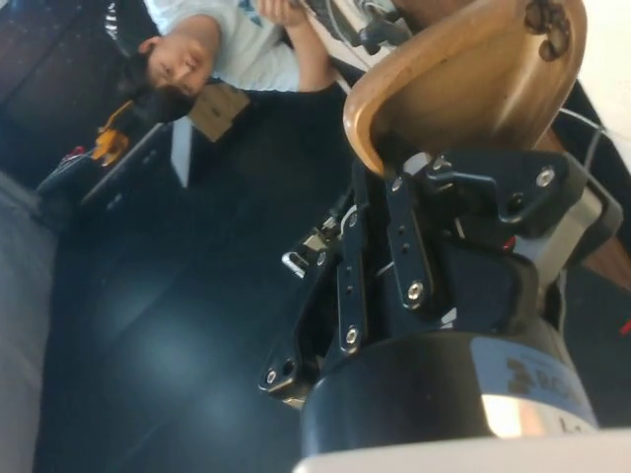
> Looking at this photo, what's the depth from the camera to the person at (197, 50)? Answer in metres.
About 1.59 m from the camera.
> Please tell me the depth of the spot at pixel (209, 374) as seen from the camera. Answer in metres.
The depth is 2.21 m.
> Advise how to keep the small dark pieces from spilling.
Move their container slowly and tilt it only gently when you want to pour.
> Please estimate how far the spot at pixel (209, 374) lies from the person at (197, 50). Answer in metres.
About 1.17 m, straight-line.
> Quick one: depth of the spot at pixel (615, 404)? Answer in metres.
Approximately 1.24 m.
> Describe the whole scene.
A black robotic gripper is in the foreground next to a brown wooden bowl with some small dark pieces in it. A person in a light-coloured shirt appears upside down near the top left. Much of the background is a dark surface, with a brown box-like object and something orange near the person.
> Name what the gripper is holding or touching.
A wooden bowl, by its edge
